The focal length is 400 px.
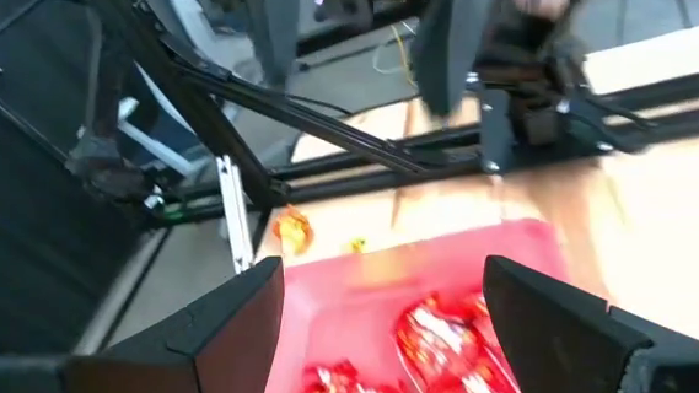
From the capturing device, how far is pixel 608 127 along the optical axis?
0.41 meters

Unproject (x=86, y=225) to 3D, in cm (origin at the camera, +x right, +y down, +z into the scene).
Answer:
(-130.2, 14.3, 196.4)

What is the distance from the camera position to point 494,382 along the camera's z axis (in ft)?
0.95

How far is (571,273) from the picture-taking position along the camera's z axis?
1.122 ft

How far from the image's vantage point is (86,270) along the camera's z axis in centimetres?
191.7

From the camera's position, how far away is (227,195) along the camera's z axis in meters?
0.52

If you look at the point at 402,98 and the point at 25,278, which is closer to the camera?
the point at 402,98

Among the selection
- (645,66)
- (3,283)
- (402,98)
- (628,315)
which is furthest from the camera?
(3,283)

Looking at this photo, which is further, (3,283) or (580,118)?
(3,283)

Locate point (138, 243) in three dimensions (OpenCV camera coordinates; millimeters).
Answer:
(-1175, 263, 2207)

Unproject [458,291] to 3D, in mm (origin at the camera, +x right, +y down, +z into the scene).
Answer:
(99, 86, 358)

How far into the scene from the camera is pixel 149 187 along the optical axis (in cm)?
65.6

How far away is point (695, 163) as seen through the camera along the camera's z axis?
0.36 m

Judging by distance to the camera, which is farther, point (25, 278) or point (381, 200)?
point (25, 278)

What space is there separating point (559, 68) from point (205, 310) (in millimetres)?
378

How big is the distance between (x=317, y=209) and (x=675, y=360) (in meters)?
0.49

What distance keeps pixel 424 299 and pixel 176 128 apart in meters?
1.50

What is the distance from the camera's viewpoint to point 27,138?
1.79 m

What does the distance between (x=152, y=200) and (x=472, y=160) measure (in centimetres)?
51.6

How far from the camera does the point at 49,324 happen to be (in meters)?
1.72

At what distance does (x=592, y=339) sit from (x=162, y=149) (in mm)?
1712

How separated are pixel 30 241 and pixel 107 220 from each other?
1.250 feet

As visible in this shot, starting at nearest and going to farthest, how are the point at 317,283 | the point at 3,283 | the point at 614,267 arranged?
the point at 614,267
the point at 317,283
the point at 3,283
